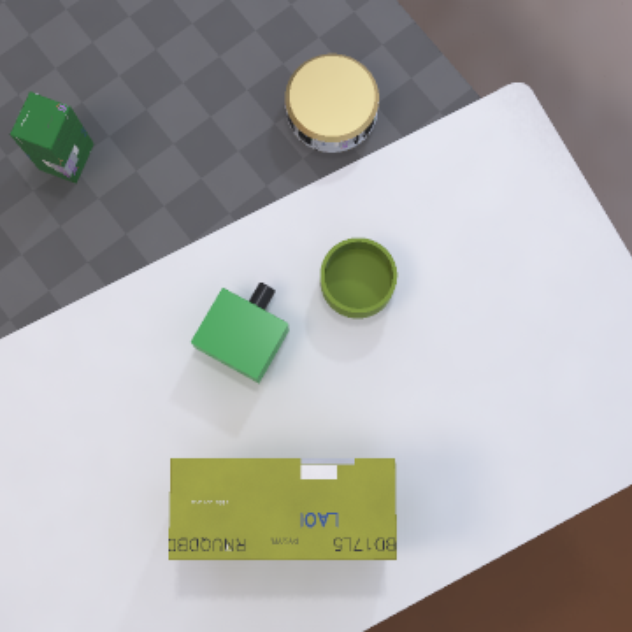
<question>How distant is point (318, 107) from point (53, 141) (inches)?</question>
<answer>9 in</answer>
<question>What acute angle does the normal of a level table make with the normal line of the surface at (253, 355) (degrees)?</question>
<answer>0 deg</answer>
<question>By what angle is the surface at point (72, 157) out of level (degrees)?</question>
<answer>90 deg</answer>
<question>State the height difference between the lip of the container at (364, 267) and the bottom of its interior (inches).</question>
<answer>1 in</answer>
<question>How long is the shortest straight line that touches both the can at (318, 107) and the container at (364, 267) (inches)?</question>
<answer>4 in</answer>
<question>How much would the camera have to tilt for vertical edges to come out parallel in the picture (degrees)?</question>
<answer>79 deg</answer>
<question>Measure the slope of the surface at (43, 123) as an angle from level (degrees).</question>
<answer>0 deg</answer>
